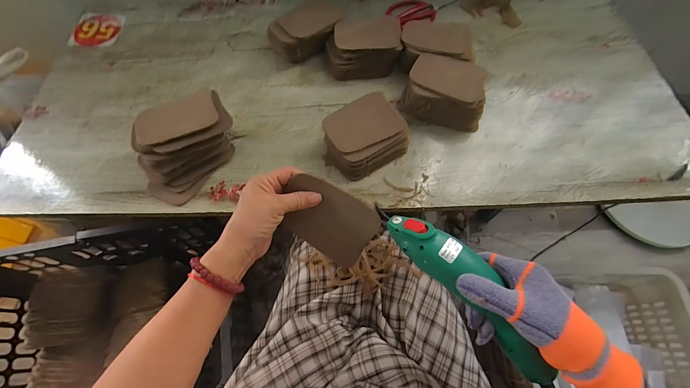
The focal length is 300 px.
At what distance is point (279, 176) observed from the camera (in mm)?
347

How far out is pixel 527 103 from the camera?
1.848 ft

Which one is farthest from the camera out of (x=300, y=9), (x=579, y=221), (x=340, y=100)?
(x=579, y=221)

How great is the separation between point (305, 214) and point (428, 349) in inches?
9.69

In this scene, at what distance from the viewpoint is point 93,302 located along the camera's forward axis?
0.645 metres

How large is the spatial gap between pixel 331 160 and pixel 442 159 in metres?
0.188

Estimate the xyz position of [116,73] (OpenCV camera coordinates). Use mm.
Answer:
(-472, -248, 621)

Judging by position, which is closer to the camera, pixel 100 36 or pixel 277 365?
pixel 277 365

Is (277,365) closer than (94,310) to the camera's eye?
Yes

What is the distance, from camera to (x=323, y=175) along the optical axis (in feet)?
1.637

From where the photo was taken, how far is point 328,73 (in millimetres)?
597

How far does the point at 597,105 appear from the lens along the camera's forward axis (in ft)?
1.828

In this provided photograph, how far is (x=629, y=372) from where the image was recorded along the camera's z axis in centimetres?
23.3

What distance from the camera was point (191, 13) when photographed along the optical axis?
70.5cm

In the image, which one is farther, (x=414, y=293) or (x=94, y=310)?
(x=94, y=310)

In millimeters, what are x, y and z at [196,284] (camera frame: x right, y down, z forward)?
(-143, 87, 288)

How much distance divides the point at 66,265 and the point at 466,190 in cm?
80.9

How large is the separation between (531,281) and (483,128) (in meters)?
0.342

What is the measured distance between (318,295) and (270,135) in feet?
0.950

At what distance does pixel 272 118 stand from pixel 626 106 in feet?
2.159

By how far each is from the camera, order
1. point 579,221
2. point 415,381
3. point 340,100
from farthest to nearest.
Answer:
point 579,221 → point 340,100 → point 415,381

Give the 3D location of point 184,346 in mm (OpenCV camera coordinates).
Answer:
(-146, 138, 273)

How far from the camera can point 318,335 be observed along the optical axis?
0.394 m
